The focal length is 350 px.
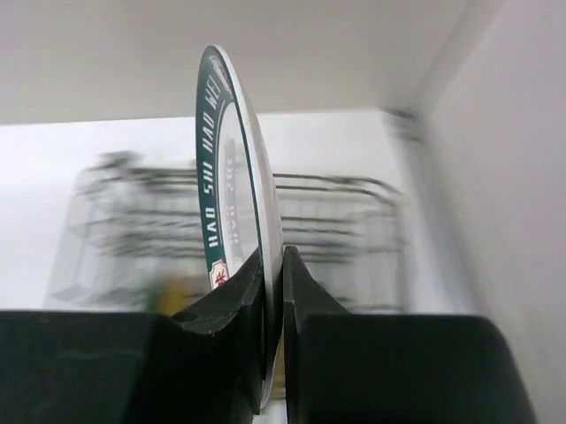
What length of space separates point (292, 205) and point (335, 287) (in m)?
0.145

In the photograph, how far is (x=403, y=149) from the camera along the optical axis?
0.627 metres

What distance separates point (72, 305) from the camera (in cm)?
47.9

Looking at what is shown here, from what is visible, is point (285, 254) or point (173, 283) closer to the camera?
point (285, 254)

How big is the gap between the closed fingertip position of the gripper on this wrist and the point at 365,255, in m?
0.411

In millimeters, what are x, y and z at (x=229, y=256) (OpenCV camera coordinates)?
(-42, 32, 237)

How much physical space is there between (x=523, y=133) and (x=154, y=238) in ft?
1.784

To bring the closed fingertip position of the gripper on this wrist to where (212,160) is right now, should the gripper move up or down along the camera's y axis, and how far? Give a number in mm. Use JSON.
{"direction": "up", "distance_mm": 52}

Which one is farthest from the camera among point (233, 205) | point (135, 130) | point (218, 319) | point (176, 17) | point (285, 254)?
point (135, 130)

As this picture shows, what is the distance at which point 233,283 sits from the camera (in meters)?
0.099

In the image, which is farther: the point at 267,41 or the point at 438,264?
the point at 438,264

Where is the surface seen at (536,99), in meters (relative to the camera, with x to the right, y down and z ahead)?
(0.315, -0.141, 0.439)

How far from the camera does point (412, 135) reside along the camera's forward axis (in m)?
0.642

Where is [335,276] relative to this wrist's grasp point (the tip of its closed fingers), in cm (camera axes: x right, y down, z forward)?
(7.3, 8.1, 37.3)

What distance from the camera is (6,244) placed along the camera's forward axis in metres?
0.504

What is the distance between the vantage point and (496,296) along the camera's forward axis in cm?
53.1

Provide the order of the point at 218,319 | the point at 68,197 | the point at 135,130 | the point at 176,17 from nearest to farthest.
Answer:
the point at 218,319
the point at 176,17
the point at 68,197
the point at 135,130

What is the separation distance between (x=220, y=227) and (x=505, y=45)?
49.5cm

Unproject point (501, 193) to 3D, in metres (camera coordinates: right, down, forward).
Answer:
(0.314, -0.023, 0.511)

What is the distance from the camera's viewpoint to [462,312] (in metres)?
0.517

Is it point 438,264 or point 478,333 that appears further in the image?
point 438,264

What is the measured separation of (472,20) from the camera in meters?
0.494

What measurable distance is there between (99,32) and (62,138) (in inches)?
8.31

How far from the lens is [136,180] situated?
0.556 m

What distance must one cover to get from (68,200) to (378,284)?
19.52 inches

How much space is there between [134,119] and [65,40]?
161 mm

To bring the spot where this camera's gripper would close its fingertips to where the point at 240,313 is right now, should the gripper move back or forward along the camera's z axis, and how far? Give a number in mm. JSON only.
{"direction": "back", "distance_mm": 74}
